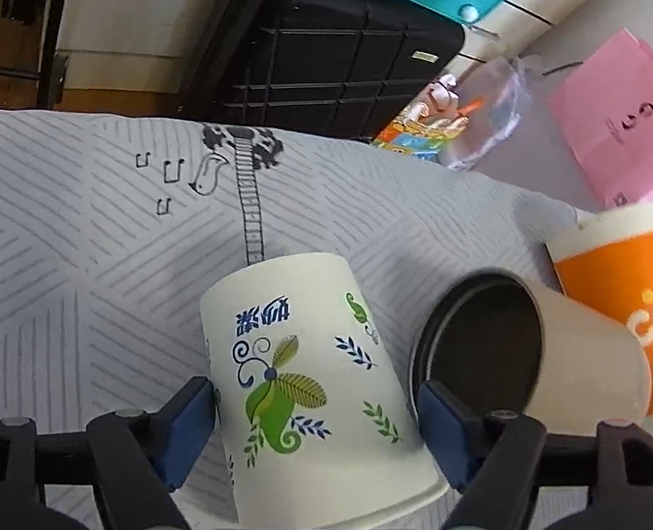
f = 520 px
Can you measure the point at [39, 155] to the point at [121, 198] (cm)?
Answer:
I'd say 3.5 centimeters.
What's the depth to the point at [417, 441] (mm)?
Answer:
It's about 134 millimeters away.
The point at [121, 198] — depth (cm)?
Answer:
Approximately 17.8 centimeters.
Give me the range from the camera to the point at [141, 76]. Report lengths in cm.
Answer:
90.8 centimeters or so.
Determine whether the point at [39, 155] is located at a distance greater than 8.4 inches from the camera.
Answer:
no
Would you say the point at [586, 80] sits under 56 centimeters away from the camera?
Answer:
no
